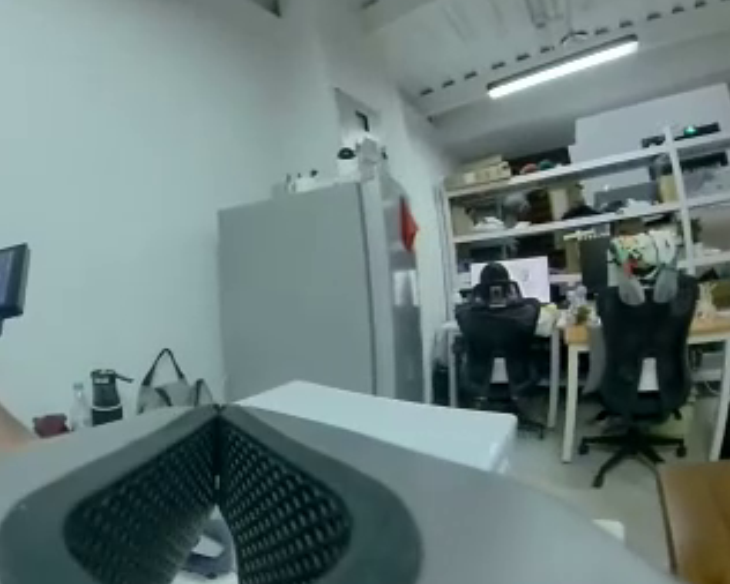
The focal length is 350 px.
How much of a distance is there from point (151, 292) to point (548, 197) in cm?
325.1

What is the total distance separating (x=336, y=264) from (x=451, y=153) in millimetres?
3293

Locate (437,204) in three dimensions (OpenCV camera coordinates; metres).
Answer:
(0.659, -0.751, 3.167)

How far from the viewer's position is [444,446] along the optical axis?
477mm

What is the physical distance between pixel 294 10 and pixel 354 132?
77.6cm

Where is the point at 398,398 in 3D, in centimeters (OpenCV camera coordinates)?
(9.2, 27.1, 93.9)

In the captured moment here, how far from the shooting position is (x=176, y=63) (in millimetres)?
1022

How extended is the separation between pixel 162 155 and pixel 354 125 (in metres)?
0.984

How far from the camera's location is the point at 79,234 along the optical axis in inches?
29.76

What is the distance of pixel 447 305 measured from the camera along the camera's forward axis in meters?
3.167

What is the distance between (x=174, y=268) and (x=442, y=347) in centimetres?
227.5

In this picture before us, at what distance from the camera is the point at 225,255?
105.2 centimetres

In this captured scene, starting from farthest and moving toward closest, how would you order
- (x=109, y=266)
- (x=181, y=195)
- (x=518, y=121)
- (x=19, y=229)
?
1. (x=518, y=121)
2. (x=181, y=195)
3. (x=109, y=266)
4. (x=19, y=229)

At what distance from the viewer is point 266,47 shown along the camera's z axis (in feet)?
4.793

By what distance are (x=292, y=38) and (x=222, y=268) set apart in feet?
4.412

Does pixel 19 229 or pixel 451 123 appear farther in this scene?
pixel 451 123

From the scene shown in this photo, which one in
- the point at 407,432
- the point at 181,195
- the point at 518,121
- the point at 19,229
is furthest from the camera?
the point at 518,121

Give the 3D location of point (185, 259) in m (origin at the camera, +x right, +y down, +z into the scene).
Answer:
(-0.596, -0.101, 1.074)

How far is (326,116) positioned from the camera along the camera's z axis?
4.937 ft

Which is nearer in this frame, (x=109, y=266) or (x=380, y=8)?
(x=109, y=266)

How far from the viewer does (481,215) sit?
332.3cm

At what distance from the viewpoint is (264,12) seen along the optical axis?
1.464 meters

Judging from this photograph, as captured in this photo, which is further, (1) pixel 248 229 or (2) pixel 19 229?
(1) pixel 248 229
